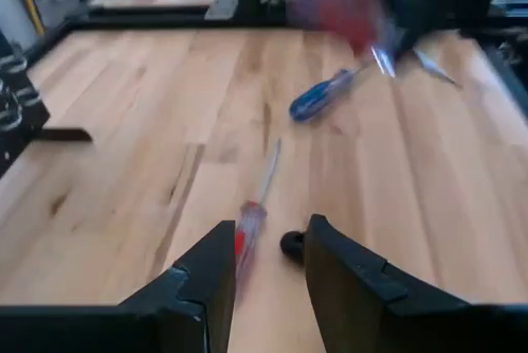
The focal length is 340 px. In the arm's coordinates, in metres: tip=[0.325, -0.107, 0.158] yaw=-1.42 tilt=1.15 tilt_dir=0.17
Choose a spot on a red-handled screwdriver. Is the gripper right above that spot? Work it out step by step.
Red-handled screwdriver: at (251, 222)
Spot straight below the gripper: below the picture
Error right in the picture ≈ -0.006 m
Error up in the picture ≈ 0.126 m
Picture right, in the arm's axes = (cos(yaw), sin(yaw)) = (cos(-1.42), sin(-1.42)) = (0.150, -0.989)
Picture up, in the arm's axes = (-sin(yaw), cos(yaw)) = (0.989, 0.150)
Move = error right * picture right + error up * picture up = -0.006 * (0.150, -0.989) + 0.126 * (0.989, 0.150) = (0.124, 0.025) m
New position = tip + move = (0.325, -0.107) + (0.124, 0.025) = (0.449, -0.082) m
Length of the move = sqrt(0.124^2 + 0.025^2) = 0.126 m
Lined up (within 0.02 m)? 0.126 >= 0.02, so no
